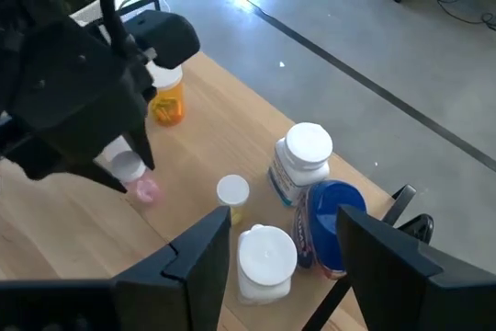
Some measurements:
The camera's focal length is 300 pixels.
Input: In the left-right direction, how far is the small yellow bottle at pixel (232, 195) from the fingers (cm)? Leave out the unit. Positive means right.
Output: -3
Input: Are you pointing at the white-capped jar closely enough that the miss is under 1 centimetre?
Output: nope
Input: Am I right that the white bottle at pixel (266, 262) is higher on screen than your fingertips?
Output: nope
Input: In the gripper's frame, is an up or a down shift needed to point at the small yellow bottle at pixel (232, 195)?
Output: down
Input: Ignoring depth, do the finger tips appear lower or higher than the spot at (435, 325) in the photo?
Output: higher
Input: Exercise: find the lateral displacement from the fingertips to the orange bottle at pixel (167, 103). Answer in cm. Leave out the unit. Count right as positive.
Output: -11
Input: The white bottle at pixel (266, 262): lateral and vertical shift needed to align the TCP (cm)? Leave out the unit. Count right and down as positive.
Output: [-1, +7]
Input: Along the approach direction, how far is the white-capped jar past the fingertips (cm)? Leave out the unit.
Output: 13
